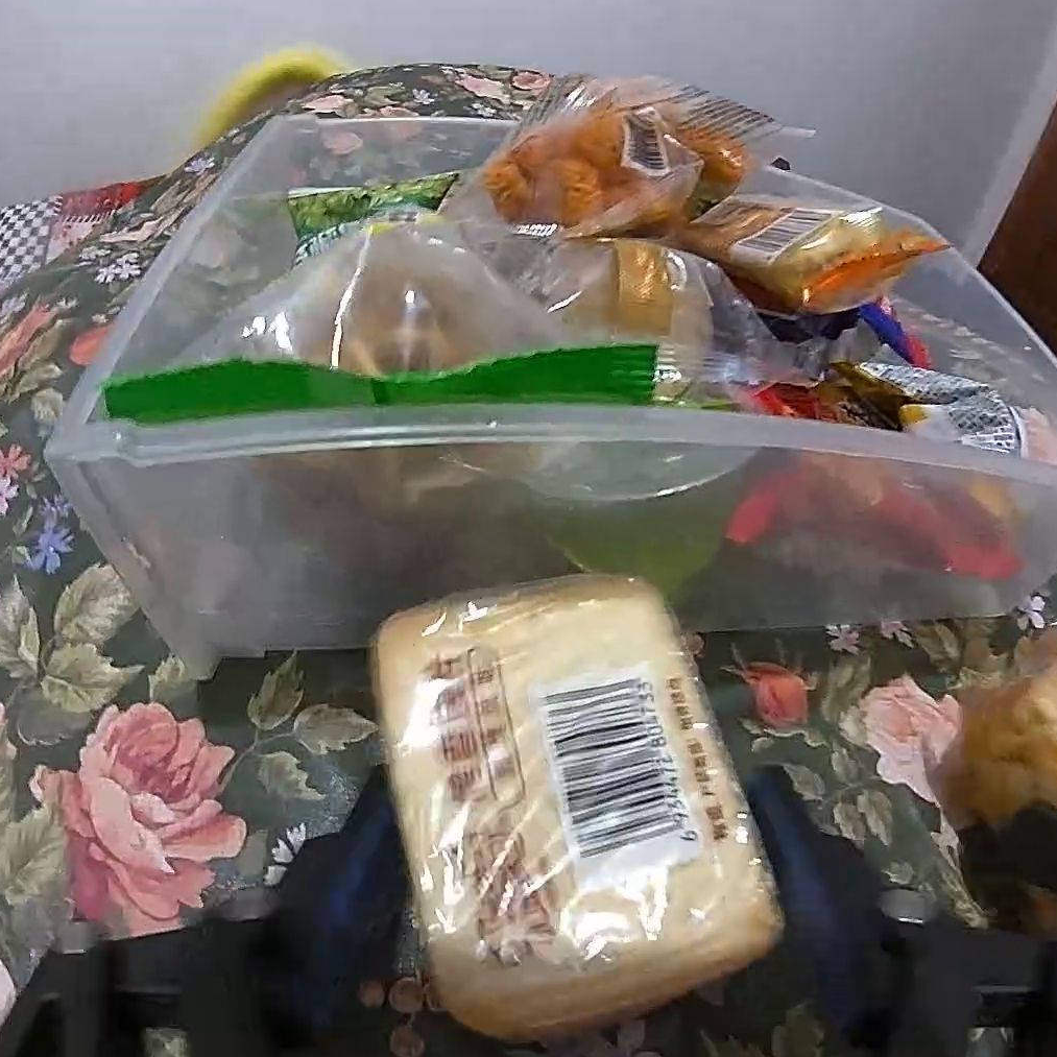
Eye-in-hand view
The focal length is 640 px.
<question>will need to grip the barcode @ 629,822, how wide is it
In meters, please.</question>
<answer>0.020</answer>
